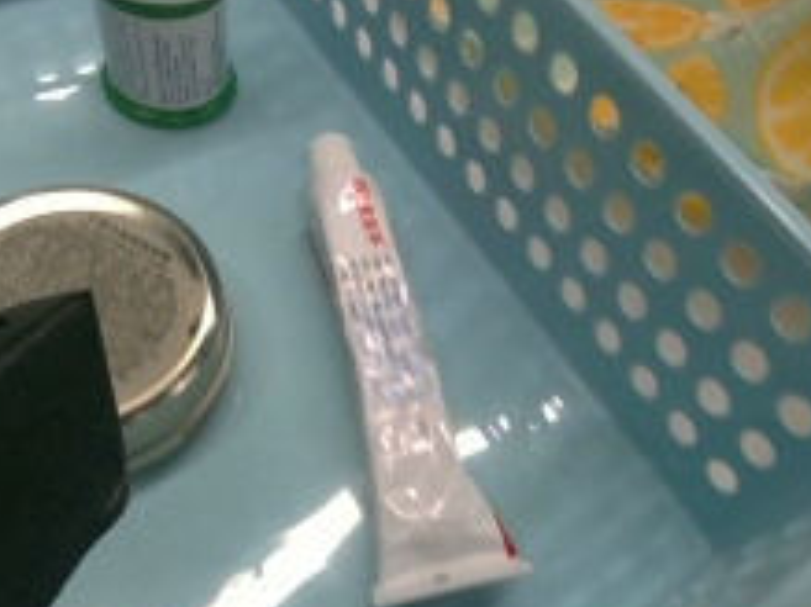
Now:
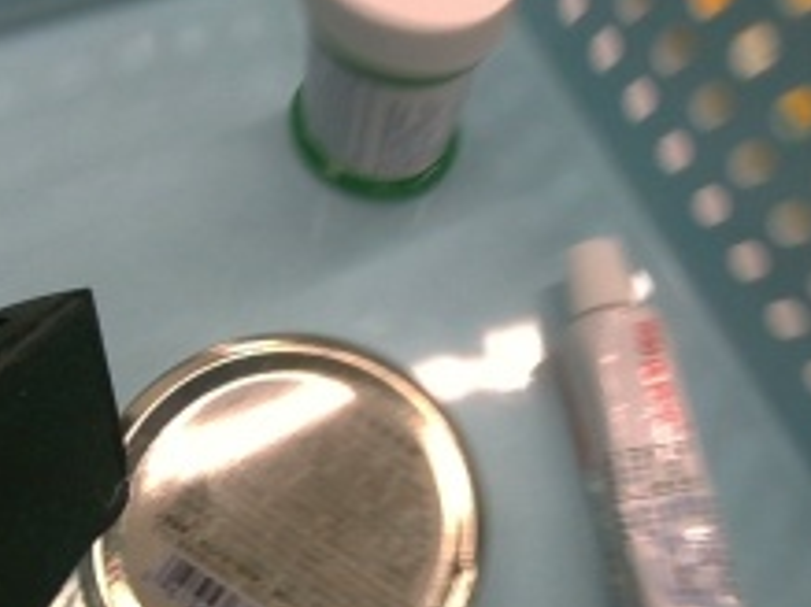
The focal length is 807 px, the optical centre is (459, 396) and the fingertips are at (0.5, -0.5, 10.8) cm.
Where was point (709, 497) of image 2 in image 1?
[406, 291]
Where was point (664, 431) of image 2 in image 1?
[372, 249]
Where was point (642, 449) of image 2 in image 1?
[357, 263]
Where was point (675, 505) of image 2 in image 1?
[382, 298]
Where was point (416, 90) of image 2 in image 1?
[171, 21]
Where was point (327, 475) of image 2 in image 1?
[98, 273]
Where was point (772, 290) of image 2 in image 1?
[463, 154]
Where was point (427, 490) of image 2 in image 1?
[175, 282]
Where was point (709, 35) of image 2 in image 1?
out of view
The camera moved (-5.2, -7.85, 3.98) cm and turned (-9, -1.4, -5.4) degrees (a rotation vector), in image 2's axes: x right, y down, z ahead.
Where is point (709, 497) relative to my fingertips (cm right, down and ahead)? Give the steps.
Match in image 1: (406, 291)
Lens distortion: small
Without the rotation = (406, 291) rotated by (9, 1.4, 5.4) degrees = (441, 155)
Parallax in y = 155 - 497 = -342 px
Pixels from centre = 155 - 396 = -241 px
Depth = (focal length · move down - pixels from centre · move ahead) / parallax = (807 · (-7.85) - (-241) · 3.98) / (-342) = (-6334.95 - (-959.18)) / (-342) = -5375.77 / (-342) = 15.7 cm
Right of the camera = (x - centre x) · depth / focal length = (709 - 459) · 15.7 / 807 = 4.9 cm
Down from the camera = (y - centre y) · depth / focal length = (497 - 396) · 15.7 / 807 = 2.0 cm
From the fingertips = (right, down, depth) - fingertips = (4.9, 2.0, 15.7) - (0.5, -0.5, 10.8) = (4.4, 2.5, 4.9) cm
If I closed now, would that point be between the fingertips? no
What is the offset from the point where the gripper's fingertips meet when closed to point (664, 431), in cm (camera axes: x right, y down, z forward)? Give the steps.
Match in image 1: (372, 249)
Lens distortion: small
Without the rotation = (372, 249) rotated by (9, 1.4, 5.4) degrees = (410, 107)
Parallax in y = 107 - 431 = -324 px
Pixels from centre = 107 - 396 = -289 px
Depth = (focal length · move down - pixels from centre · move ahead) / parallax = (807 · (-7.85) - (-289) · 3.98) / (-324) = (-6334.95 - (-1150.22)) / (-324) = -5184.73 / (-324) = 16.0 cm
Right of the camera = (x - centre x) · depth / focal length = (664 - 459) · 16.0 / 807 = 4.1 cm
Down from the camera = (y - centre y) · depth / focal length = (431 - 396) · 16.0 / 807 = 0.7 cm
From the fingertips = (right, down, depth) - fingertips = (4.1, 0.7, 16.0) - (0.5, -0.5, 10.8) = (3.6, 1.2, 5.2) cm
If I closed now, would that point be between the fingertips? no
